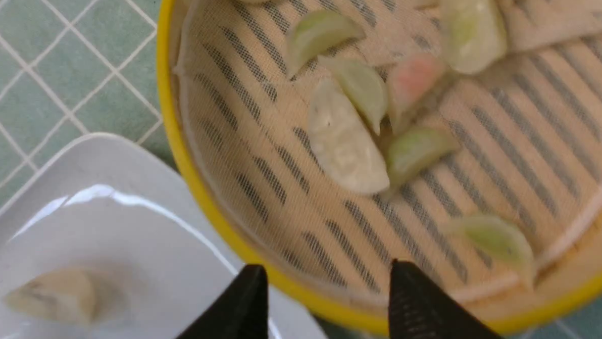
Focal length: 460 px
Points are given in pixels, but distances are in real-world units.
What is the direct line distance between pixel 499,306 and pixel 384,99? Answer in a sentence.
The vector from pixel 499,306 to pixel 384,99 has a length of 11.2 cm.
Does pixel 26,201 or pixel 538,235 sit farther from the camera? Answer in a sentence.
Seen from the camera, of pixel 26,201 and pixel 538,235 the further one is pixel 26,201.
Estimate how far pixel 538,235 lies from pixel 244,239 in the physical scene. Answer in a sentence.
Going straight from pixel 244,239 to pixel 538,235 covers 14.0 cm.
